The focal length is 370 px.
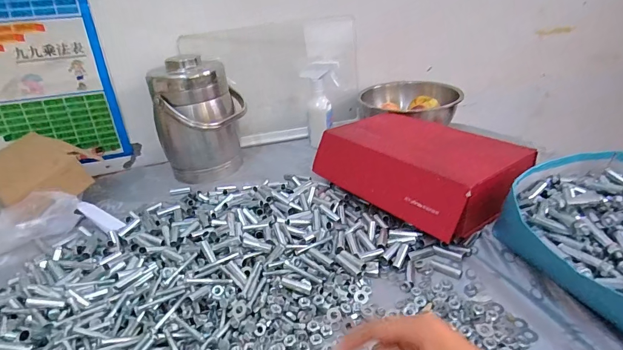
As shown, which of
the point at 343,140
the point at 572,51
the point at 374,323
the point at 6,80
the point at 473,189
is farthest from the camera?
the point at 572,51

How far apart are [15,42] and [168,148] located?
34.1 cm

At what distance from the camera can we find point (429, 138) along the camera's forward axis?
65.2 cm

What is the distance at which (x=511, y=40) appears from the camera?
1.181m

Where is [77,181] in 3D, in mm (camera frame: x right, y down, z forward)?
(-424, 12, 676)

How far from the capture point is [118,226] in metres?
0.585

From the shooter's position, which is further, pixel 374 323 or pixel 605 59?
pixel 605 59

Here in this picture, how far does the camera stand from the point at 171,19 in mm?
783

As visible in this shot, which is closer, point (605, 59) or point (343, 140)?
point (343, 140)

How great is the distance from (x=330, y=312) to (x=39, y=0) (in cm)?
76.9

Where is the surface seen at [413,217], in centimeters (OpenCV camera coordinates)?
(14.6, 6.1, 53.5)

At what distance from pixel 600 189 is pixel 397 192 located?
0.251 m

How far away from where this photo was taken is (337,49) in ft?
2.985

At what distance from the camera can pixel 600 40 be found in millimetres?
1097

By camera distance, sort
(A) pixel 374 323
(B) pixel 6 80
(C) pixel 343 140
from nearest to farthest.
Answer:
(A) pixel 374 323 → (C) pixel 343 140 → (B) pixel 6 80

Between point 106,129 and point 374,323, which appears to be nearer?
point 374,323

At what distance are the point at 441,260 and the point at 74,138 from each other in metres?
0.788

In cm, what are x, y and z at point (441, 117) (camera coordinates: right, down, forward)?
(29.0, -12.9, 83.1)

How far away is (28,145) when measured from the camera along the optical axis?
28.17 inches

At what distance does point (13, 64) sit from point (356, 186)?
698 mm

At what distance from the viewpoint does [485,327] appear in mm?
388

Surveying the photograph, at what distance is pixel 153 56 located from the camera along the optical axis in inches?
31.66

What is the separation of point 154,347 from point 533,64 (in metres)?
1.269
